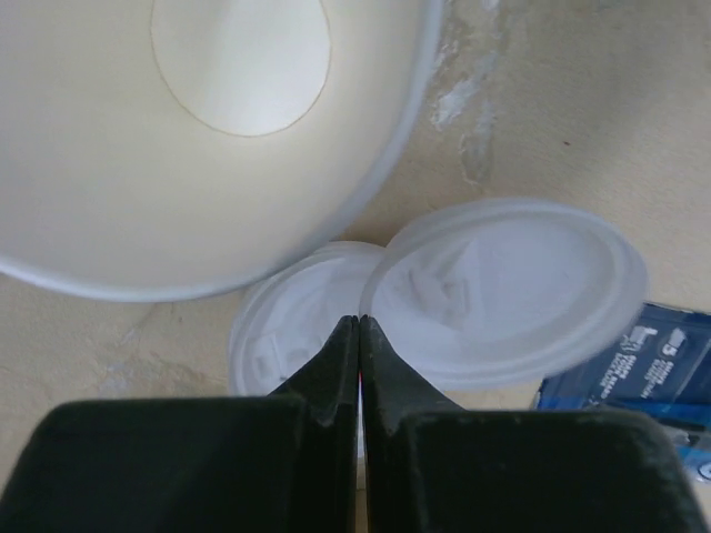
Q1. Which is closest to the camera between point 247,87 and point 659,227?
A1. point 247,87

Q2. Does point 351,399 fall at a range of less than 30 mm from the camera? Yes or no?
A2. no

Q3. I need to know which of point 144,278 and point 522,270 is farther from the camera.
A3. point 522,270

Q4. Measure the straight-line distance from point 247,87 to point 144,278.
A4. about 108 mm

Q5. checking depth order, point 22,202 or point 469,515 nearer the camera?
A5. point 469,515

